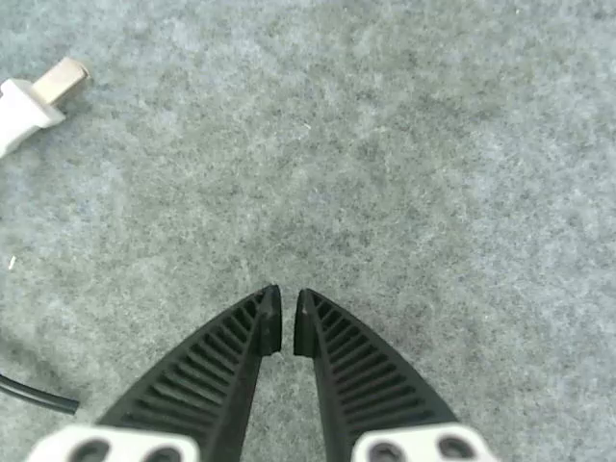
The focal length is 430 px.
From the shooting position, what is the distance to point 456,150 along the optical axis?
147 millimetres

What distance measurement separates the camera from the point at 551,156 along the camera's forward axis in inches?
5.82

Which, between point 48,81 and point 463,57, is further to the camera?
point 463,57

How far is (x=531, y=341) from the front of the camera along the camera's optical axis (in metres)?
0.140

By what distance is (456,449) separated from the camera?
75 mm

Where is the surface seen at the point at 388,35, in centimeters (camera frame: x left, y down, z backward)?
(-2.5, -6.9, -15.2)

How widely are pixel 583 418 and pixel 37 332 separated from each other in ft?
0.574

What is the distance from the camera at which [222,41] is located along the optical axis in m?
0.150

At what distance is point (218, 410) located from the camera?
0.279 ft

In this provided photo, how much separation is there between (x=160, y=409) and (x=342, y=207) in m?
0.083

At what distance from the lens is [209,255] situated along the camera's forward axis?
0.141 meters

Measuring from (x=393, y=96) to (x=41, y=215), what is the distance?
0.123 metres

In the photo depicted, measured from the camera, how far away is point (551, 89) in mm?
151

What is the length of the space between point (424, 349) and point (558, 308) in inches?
1.81

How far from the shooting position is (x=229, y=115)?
0.147 metres

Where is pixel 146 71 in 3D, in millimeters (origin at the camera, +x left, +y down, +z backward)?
(58, -55, -149)

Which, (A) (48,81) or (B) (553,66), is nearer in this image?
(A) (48,81)

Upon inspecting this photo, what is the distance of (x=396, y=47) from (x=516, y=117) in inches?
1.89

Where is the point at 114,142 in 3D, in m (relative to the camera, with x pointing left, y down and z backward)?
(0.068, -0.030, -0.145)

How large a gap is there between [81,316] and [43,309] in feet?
0.040
